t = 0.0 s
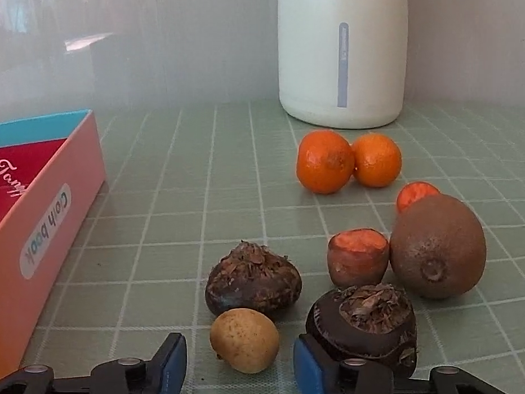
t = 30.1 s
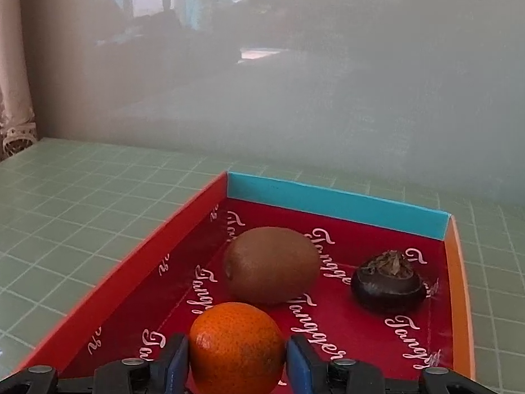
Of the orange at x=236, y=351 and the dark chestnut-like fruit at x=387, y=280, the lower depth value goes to the orange.
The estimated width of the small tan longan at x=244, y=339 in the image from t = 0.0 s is 28 mm.
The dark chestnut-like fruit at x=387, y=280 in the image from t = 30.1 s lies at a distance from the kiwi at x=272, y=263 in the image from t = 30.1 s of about 73 mm.
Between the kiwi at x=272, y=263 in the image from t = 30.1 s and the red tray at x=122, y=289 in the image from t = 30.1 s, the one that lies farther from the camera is the kiwi.
